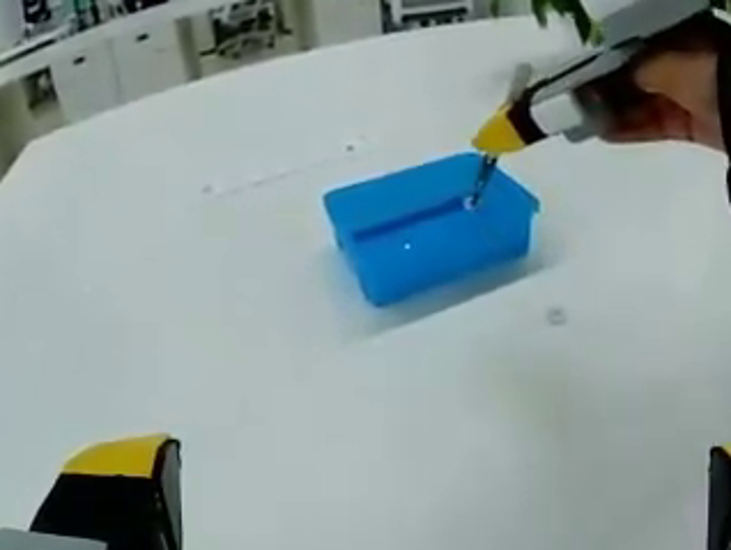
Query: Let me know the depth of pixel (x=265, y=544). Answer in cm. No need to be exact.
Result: 26 cm
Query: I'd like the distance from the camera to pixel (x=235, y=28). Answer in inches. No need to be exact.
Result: 156 in
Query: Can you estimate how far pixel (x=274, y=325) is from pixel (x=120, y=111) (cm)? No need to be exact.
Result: 82 cm
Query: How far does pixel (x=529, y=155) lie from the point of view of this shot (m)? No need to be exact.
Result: 0.56 m
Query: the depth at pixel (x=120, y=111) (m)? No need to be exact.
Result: 0.94 m
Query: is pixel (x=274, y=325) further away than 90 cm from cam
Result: no
